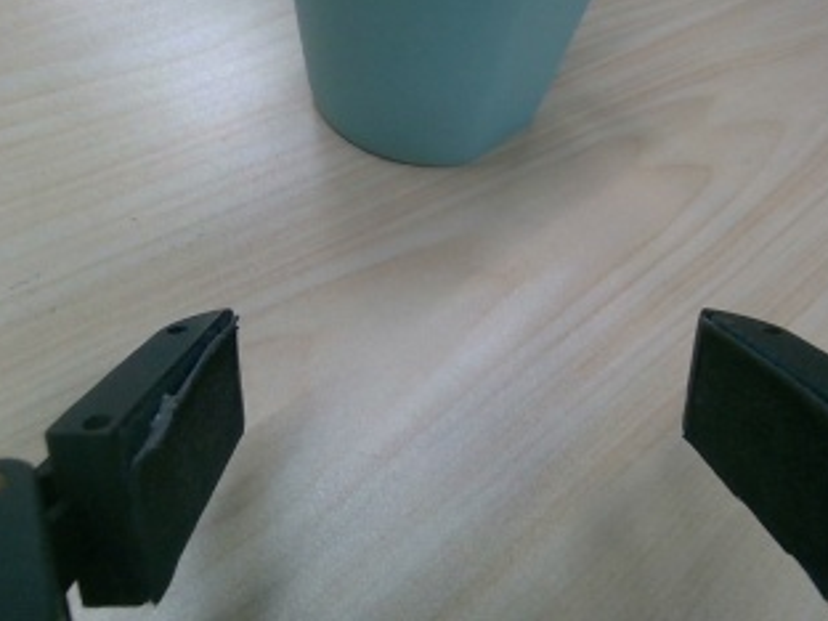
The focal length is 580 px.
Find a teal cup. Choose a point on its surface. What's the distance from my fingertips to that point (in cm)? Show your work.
Where the fingertips would meet: pixel (455, 341), depth ~ 11.4 cm
Teal cup: pixel (431, 57), depth ~ 13.4 cm
Forward = object depth - fingertip depth = 13.4 - 11.4 = 2.0 cm
Right of the fingertips ~ -0.4 cm
Down from the fingertips ~ -6.5 cm
Straight-line distance = sqrt(forward**2 + right**2 + down**2) = sqrt(2.0**2 + (-0.4)**2 + (-6.5)**2) = 6.8 cm
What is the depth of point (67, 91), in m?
0.168
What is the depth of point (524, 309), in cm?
14.3
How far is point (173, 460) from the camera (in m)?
0.070
